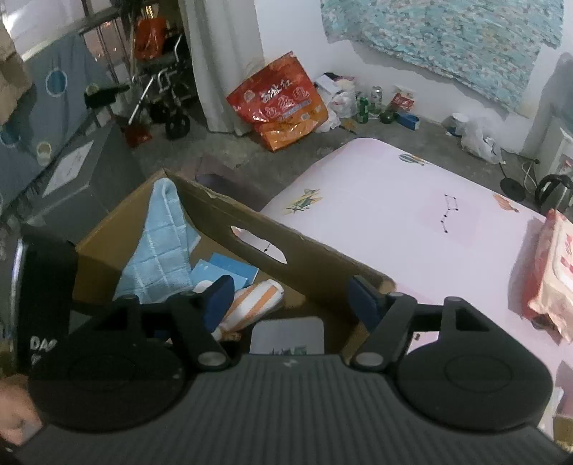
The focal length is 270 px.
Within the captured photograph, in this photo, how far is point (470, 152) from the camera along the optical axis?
1.213 metres

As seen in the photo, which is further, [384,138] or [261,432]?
[384,138]

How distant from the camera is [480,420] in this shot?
1.26 inches

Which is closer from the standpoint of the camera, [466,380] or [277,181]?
[466,380]

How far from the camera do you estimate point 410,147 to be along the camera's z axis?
1293 mm

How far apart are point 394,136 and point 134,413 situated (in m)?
1.564

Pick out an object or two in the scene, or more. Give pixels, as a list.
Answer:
- wheelchair (160, 97)
- cardboard box (322, 275)

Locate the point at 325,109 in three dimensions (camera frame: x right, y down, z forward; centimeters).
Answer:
(19.5, -68.9, 145.3)

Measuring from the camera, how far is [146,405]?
0.040 m

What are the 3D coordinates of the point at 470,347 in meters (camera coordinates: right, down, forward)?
(0.048, 0.033, 0.056)

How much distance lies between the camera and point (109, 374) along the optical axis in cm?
4.6

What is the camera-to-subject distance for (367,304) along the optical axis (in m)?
0.104

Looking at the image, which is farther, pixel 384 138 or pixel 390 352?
pixel 384 138

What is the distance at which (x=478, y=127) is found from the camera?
1087 millimetres

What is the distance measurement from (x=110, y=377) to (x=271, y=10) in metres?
1.617

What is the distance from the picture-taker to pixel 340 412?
43 millimetres

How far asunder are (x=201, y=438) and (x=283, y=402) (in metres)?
0.018

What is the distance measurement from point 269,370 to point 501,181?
1.500 meters
